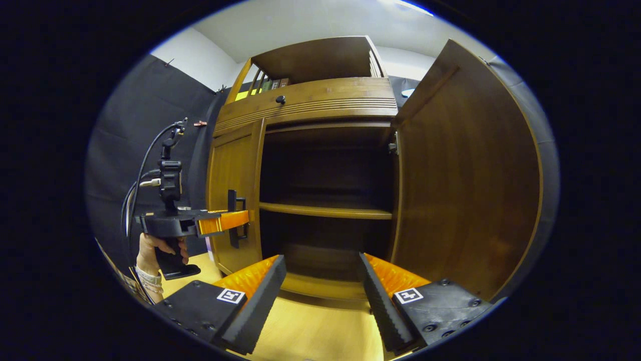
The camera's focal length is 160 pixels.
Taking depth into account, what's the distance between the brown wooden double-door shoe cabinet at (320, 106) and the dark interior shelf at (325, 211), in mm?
289 millimetres

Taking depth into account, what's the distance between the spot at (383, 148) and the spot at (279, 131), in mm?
383 millimetres

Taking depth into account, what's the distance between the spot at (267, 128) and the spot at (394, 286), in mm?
470 millimetres

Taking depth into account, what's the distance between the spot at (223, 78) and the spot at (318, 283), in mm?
2035 millimetres

